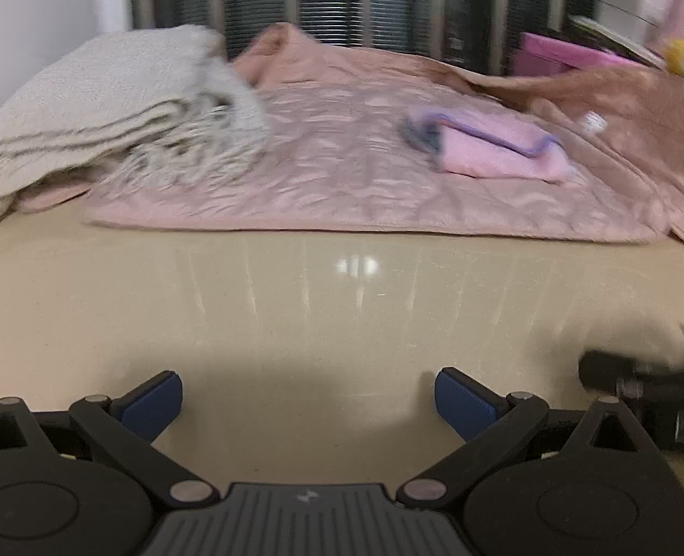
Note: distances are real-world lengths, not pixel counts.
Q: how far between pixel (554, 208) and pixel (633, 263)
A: roughly 8.0 cm
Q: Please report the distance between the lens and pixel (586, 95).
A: Looks like 46.7 cm.
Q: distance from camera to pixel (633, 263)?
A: The depth is 24.6 cm.
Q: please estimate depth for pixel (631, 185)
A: It's roughly 30.5 cm from the lens.
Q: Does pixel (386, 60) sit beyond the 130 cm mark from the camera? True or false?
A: false
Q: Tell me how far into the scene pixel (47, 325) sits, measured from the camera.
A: Maybe 18.3 cm.
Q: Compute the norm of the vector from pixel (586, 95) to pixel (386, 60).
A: About 35.8 cm, straight-line.
